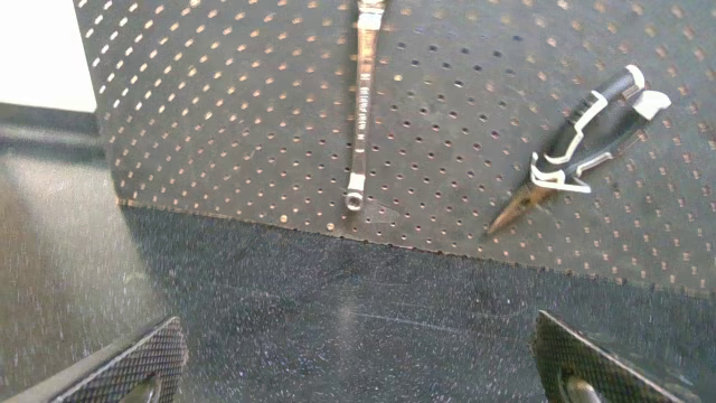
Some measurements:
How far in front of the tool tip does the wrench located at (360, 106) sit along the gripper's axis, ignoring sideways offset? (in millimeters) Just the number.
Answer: 257
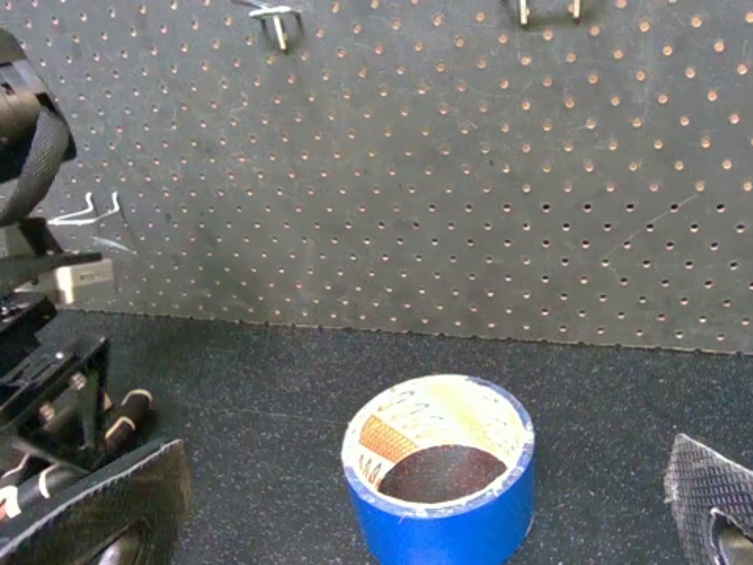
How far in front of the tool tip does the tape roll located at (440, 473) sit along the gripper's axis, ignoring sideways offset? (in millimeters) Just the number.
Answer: 122
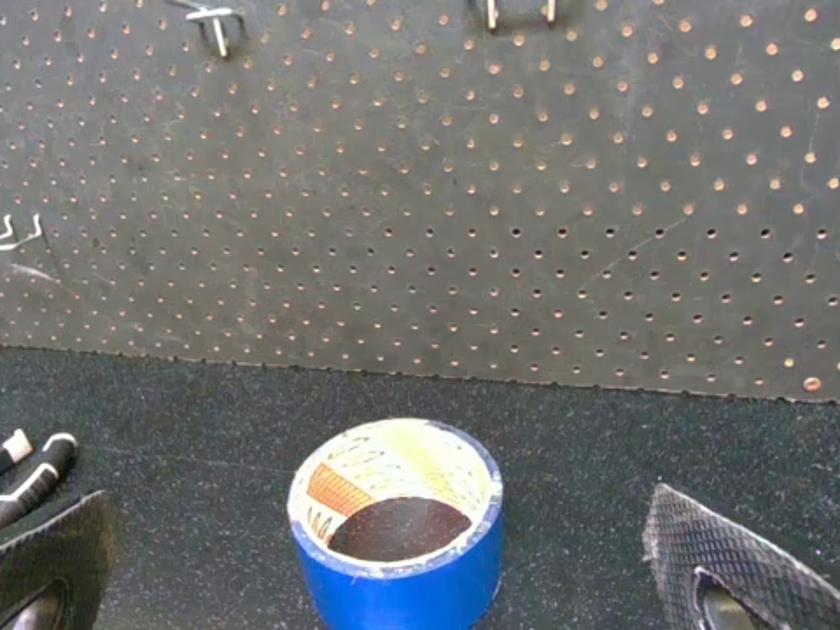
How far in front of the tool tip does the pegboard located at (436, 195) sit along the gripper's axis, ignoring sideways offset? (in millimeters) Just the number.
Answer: 271
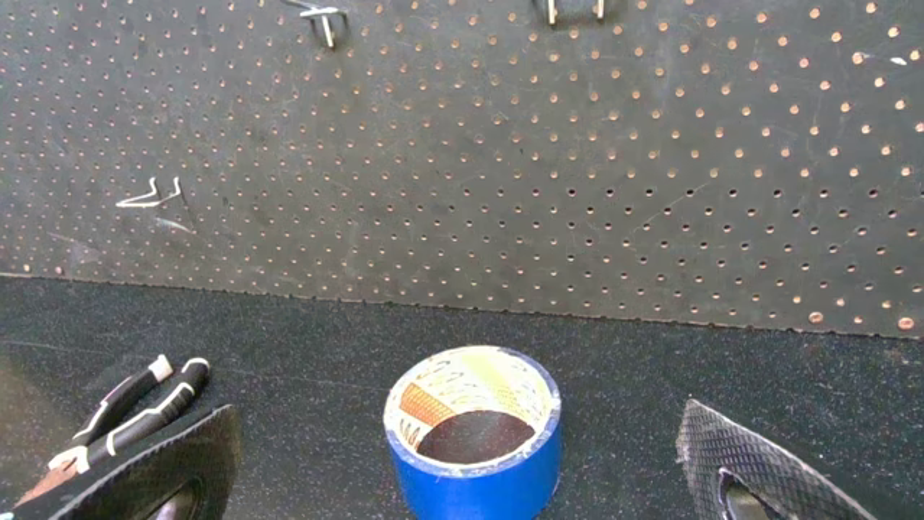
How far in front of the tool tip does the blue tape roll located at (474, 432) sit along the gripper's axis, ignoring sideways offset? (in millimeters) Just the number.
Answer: 125
